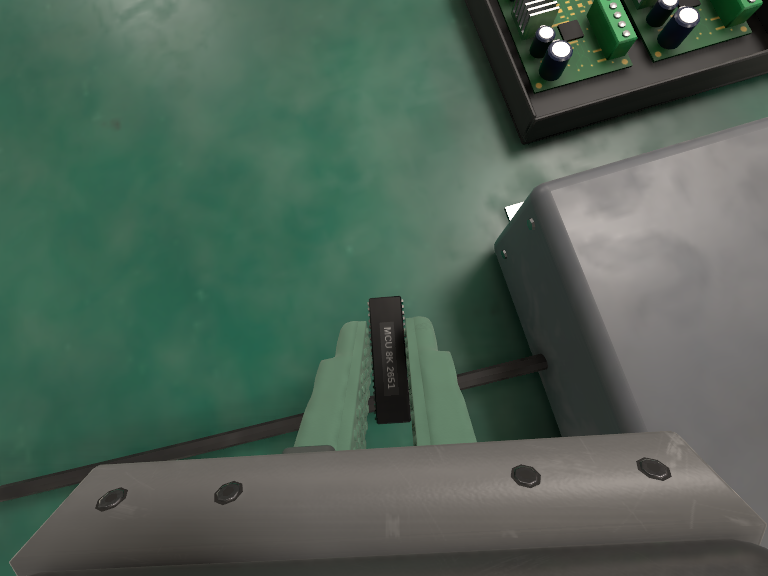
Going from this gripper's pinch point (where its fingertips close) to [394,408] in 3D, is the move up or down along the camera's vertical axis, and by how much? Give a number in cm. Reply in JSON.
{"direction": "down", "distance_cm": 2.7}

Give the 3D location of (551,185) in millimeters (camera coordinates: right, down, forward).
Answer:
(73, -45, 170)

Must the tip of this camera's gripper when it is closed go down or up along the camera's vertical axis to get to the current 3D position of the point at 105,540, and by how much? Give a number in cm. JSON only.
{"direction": "down", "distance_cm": 1.7}

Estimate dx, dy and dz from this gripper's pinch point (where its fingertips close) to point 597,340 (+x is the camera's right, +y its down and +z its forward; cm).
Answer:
(8.5, -0.1, -0.5)

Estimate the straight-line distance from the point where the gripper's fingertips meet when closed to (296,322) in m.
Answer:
0.111

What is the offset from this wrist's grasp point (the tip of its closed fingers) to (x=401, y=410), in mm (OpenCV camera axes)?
(5, 28, -5)

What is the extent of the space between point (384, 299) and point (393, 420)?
0.163 feet

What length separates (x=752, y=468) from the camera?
0.473 feet

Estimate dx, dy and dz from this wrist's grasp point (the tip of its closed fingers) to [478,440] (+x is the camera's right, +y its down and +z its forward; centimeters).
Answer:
(5.6, 7.0, 7.3)

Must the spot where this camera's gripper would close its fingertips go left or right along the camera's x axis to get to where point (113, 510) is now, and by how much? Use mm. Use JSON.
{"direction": "left", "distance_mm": 47}

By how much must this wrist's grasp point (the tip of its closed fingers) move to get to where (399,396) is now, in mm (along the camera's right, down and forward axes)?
(5, 22, -4)

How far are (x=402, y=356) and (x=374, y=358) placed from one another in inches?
0.46

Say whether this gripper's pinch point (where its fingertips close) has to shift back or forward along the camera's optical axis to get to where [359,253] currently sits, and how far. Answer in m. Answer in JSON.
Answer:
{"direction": "forward", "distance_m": 0.100}

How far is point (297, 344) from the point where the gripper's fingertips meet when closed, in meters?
0.109

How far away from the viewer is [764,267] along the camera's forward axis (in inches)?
6.21

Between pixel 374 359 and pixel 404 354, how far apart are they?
0.013 m

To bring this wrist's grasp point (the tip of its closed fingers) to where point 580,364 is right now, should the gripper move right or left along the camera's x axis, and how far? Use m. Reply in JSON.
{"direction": "right", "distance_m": 0.086}

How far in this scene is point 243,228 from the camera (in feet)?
0.888

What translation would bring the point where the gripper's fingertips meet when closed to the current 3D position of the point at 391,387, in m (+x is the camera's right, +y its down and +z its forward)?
(0.001, 0.019, -0.003)

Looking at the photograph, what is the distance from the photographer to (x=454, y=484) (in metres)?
0.064
